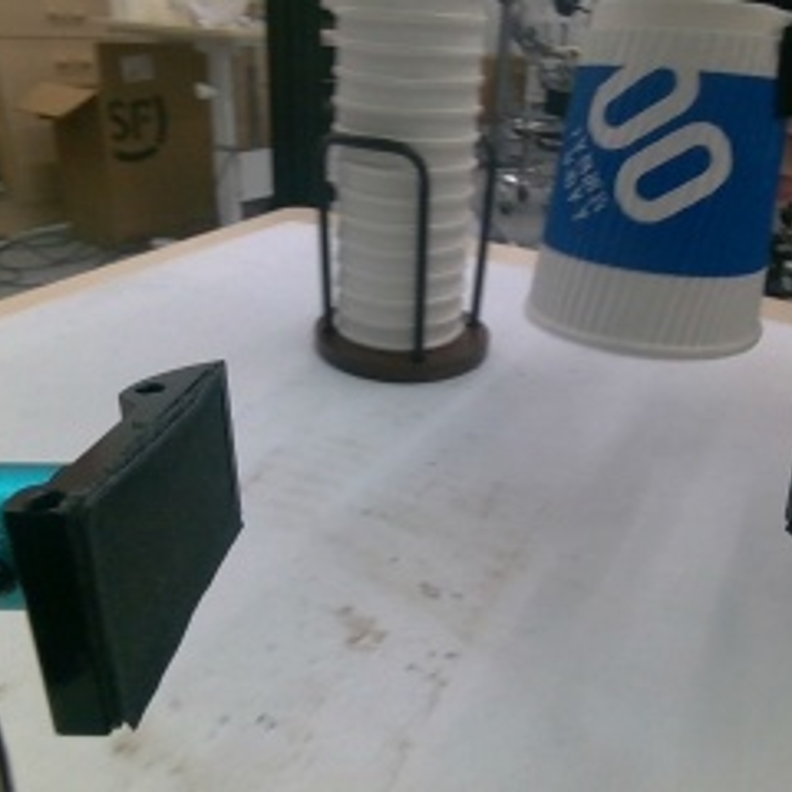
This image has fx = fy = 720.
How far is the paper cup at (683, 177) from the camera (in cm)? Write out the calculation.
Real span ~ 6.1 cm
Opposite edges: (558, 163), (774, 188)
Span in the image = sqrt((774 - 558)**2 + (188 - 163)**2) = 217 px
Depth = focal length * real span / span in the image = 720 * 6.1 / 217 = 20.2 cm
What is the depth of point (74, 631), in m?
0.066
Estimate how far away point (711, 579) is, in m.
0.278
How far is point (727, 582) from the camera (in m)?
0.277
